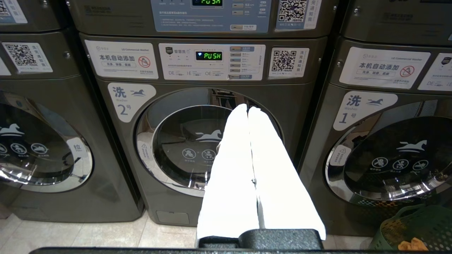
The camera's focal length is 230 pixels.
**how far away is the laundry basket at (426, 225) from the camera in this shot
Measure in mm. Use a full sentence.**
The laundry basket at (426, 225) sits 1070 mm from the camera.

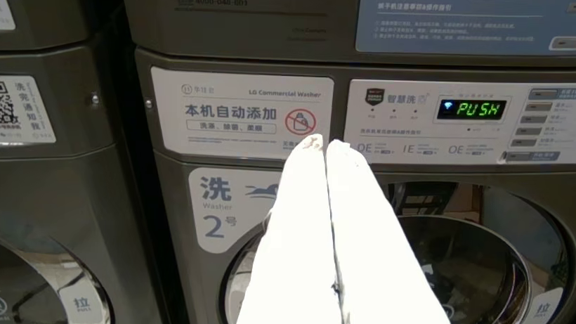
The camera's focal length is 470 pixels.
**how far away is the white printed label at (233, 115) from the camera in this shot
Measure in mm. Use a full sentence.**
The white printed label at (233, 115) sits 501 mm from the camera.

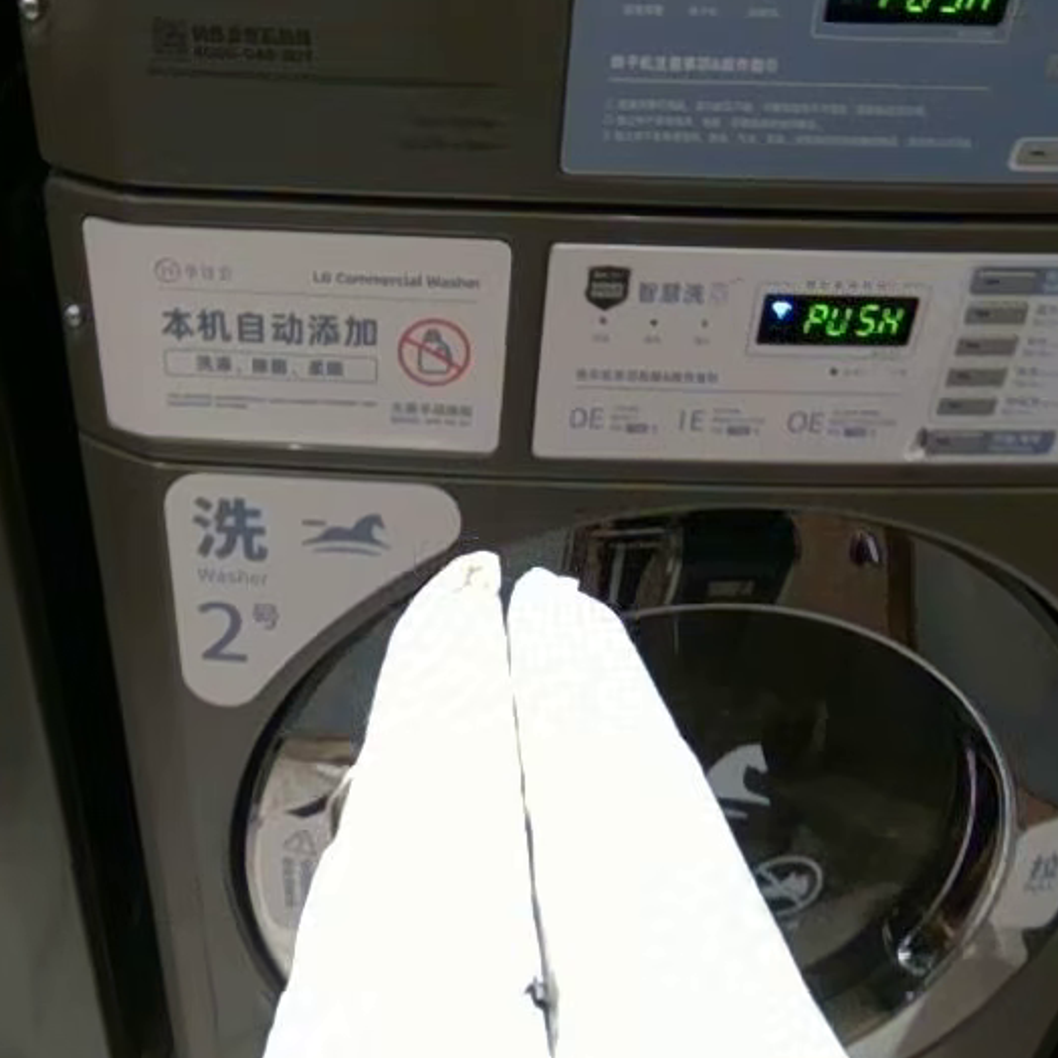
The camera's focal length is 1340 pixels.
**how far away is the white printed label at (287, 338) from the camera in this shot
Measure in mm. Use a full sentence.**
The white printed label at (287, 338) sits 610 mm from the camera.

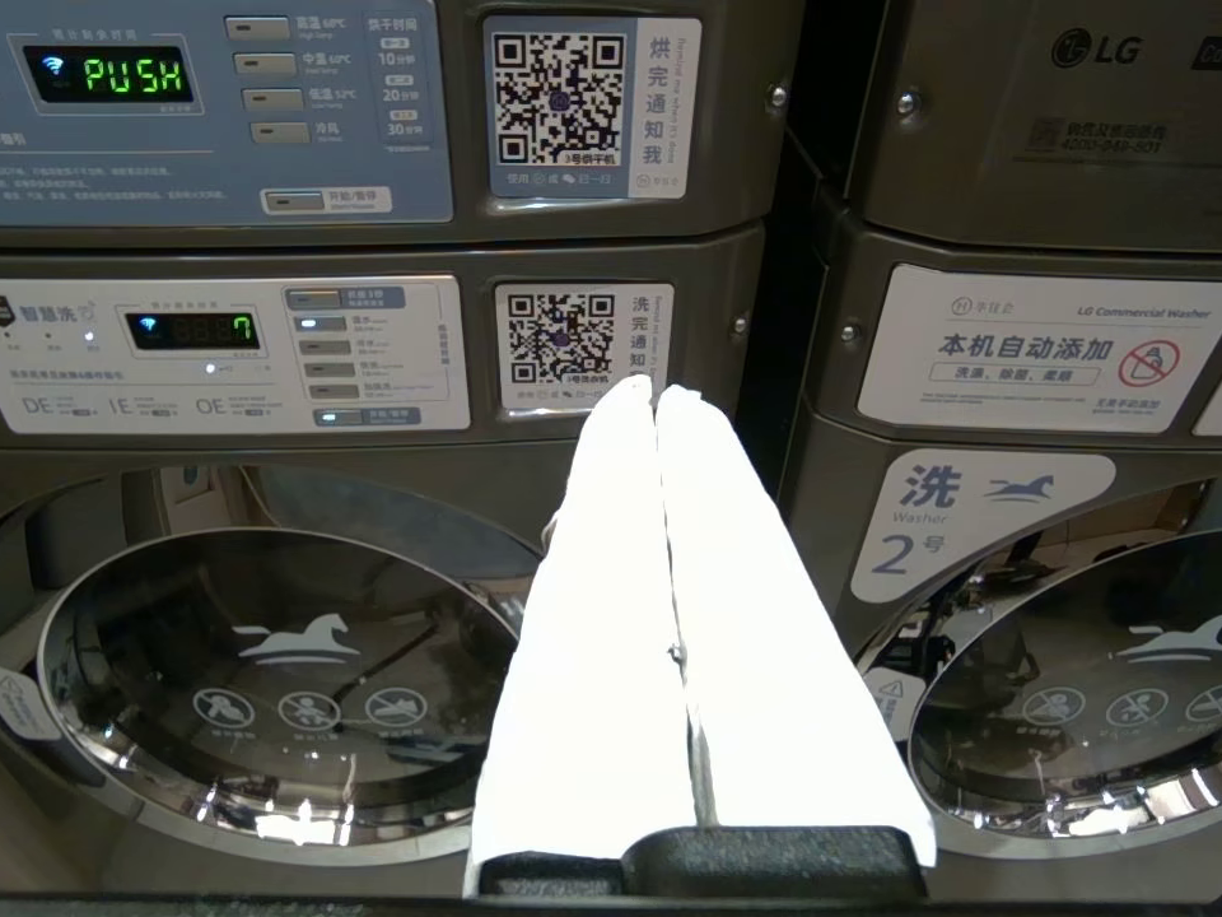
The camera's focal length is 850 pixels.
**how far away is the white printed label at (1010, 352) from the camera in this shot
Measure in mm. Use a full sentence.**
The white printed label at (1010, 352) sits 490 mm from the camera.

